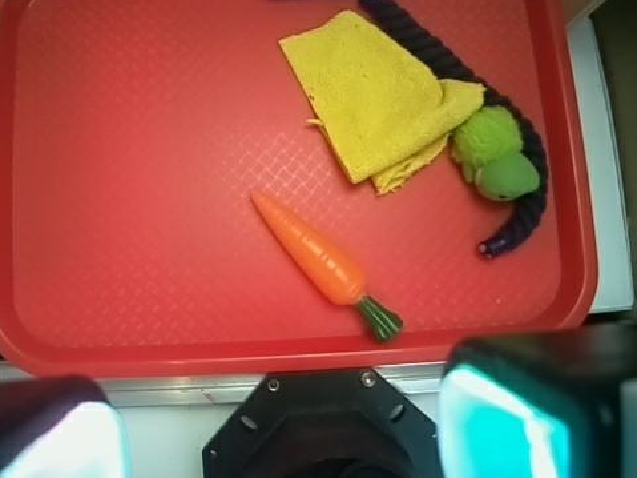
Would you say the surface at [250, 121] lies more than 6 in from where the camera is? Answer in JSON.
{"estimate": true}
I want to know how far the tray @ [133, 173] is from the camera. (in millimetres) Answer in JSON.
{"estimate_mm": 273}
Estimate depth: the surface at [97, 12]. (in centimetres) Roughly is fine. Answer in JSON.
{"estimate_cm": 28}
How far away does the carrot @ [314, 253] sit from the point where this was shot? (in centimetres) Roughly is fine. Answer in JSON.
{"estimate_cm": 26}
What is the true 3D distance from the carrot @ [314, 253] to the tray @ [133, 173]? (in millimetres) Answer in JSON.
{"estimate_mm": 127}
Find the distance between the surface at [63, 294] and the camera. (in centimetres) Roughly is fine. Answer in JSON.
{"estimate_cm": 26}
